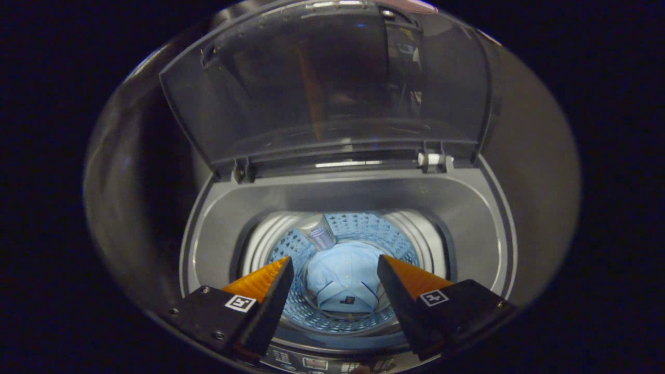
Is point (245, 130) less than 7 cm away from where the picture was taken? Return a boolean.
false
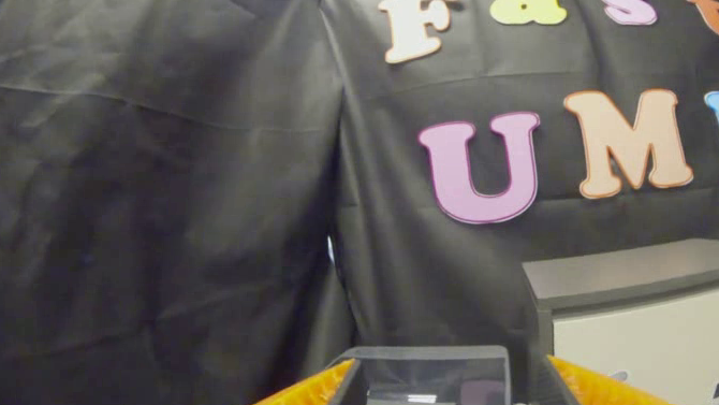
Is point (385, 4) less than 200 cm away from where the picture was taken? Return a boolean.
true
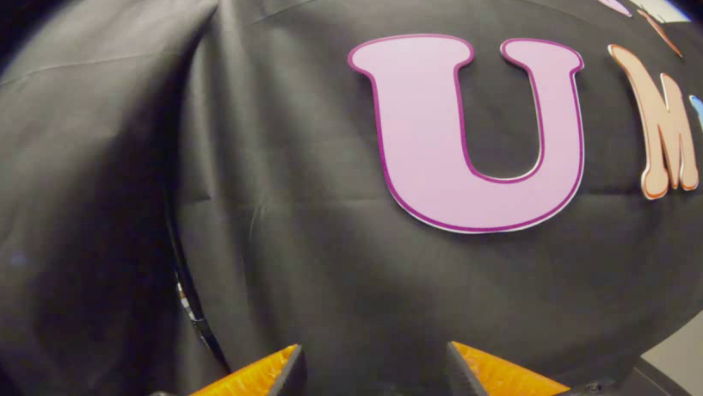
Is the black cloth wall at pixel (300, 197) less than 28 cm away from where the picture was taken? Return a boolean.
false
